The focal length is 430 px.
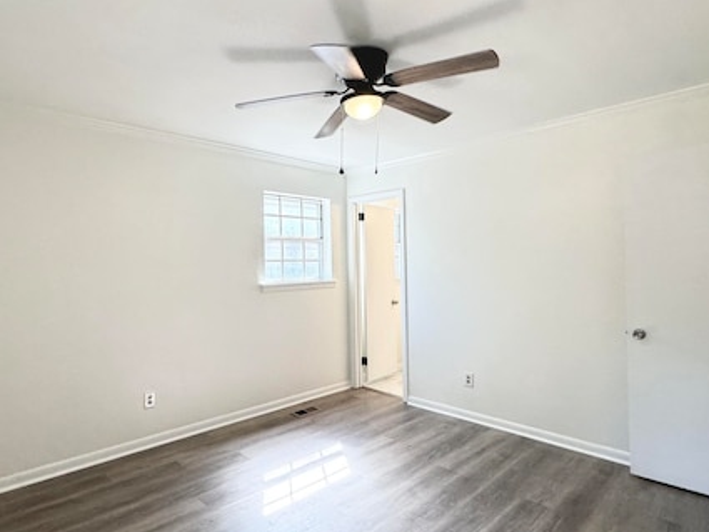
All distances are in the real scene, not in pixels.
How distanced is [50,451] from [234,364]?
1481 mm

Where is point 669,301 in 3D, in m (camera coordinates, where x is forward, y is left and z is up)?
(2.90, -1.92, -0.21)

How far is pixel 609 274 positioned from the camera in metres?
3.25

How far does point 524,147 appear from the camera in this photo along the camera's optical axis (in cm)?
361

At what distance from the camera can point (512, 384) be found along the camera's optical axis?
3729mm

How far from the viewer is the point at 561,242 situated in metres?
3.46

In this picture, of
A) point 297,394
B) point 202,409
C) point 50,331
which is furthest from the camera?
point 297,394

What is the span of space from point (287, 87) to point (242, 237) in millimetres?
1669

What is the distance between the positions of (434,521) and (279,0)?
265 centimetres

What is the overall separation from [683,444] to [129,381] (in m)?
3.68

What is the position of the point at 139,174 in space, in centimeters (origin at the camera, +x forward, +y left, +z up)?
(313, 167, 71)

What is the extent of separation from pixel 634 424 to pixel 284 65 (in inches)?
122

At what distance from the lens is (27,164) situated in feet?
8.48

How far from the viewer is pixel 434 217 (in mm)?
4169

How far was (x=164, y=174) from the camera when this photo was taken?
3284mm

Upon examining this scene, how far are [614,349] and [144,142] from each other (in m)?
3.77

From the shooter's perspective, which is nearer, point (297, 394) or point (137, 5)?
point (137, 5)

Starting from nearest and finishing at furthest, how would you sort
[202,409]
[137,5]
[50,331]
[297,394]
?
[137,5], [50,331], [202,409], [297,394]

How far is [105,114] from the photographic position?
279 centimetres

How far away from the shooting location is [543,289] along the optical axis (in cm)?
356

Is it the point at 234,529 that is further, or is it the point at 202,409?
the point at 202,409

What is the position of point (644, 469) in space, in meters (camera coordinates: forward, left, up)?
(2.98, -1.82, -1.29)
